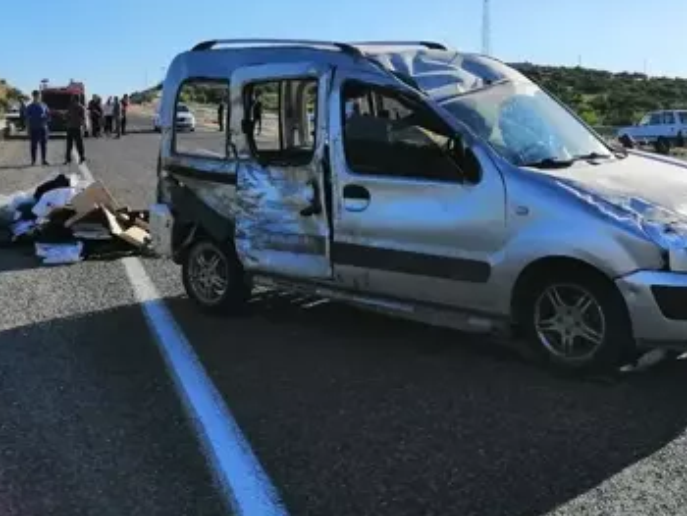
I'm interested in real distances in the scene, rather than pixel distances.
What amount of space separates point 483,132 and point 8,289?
4624 millimetres

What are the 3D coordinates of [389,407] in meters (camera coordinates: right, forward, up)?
(0.24, 5.12, -0.78)

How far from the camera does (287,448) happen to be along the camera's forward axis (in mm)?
4549

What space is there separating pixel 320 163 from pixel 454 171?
3.48 ft

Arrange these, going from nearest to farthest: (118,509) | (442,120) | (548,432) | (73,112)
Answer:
(118,509), (548,432), (442,120), (73,112)

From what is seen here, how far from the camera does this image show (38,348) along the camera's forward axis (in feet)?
21.1

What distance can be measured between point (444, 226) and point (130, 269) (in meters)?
4.48

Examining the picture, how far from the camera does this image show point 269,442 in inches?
182

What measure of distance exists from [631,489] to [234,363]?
8.98ft

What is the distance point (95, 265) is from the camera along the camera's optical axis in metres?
9.67

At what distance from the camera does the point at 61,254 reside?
9.88m

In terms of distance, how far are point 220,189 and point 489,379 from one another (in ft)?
9.09

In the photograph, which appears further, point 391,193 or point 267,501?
point 391,193

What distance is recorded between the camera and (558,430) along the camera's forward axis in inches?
186

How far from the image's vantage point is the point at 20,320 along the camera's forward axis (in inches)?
286

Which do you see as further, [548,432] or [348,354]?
[348,354]

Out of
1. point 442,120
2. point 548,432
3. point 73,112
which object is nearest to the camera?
point 548,432

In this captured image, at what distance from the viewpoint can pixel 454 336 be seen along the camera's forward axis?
6.62 meters

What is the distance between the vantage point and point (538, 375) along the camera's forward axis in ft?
18.4

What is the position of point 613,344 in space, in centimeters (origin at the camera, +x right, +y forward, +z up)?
(148, 533, -47)

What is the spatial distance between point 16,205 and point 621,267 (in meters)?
8.40

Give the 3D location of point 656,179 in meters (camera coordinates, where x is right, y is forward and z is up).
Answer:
(1.89, 5.81, 0.47)

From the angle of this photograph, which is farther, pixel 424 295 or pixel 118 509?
pixel 424 295
